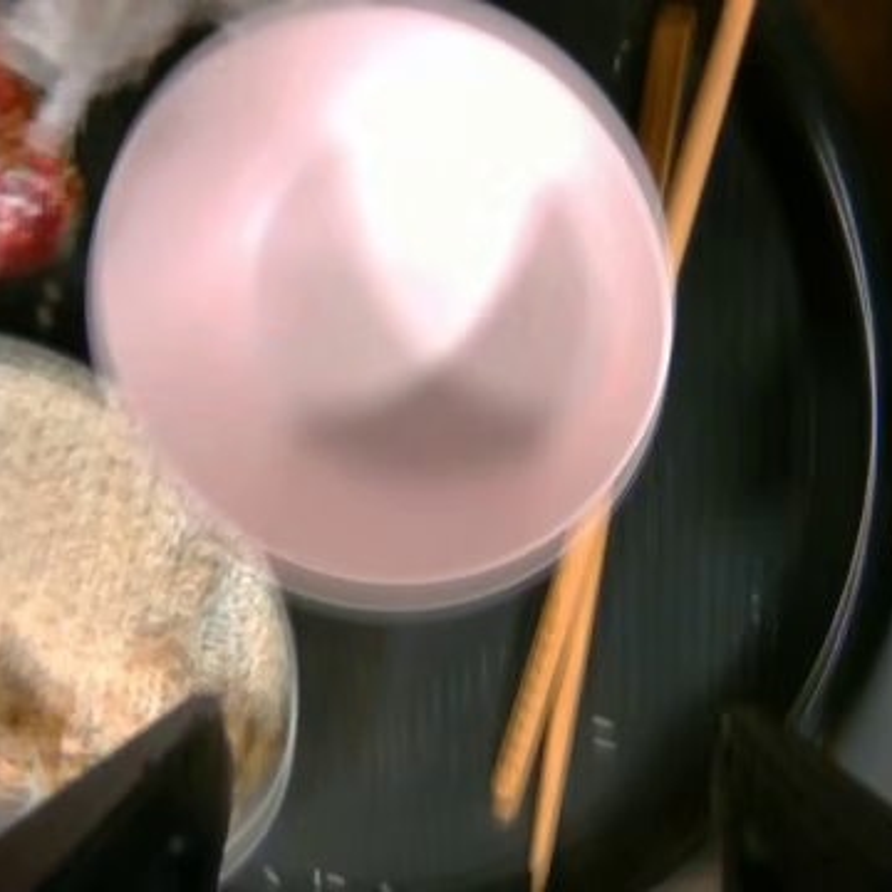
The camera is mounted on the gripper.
**how far sideways is the bowl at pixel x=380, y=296 from the tool tip
Use inches.**
Left by 0.8 inches.

**I'm the arm. In my wrist camera, how far is the bowl above or below where I'm pointing (inches)?**
Up by 0.7 inches.

**If the hand keeps moving straight where it points, how far until the fingertips are level with the bowl (inches)?**
5.4 inches.

